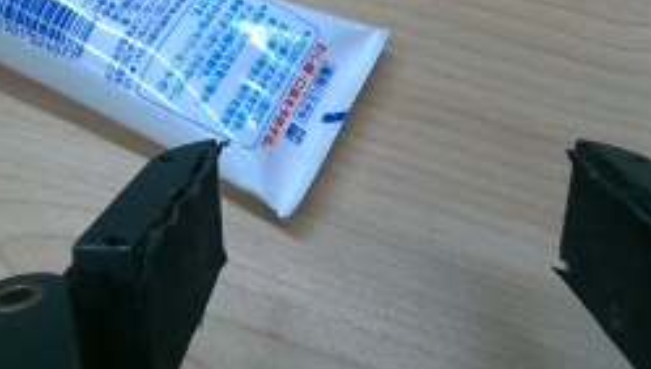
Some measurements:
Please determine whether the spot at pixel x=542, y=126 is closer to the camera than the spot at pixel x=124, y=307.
no
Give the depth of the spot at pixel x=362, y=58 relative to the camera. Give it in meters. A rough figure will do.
0.15m
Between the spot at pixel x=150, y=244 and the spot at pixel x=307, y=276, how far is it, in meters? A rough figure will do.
0.07m
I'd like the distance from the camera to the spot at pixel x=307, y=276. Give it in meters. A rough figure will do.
0.14m
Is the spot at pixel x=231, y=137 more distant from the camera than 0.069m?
yes
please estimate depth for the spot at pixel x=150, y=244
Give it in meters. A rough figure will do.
0.07m
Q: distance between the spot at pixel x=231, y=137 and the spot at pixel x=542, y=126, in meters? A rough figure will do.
0.08m
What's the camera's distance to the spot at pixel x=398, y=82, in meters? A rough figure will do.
0.16m
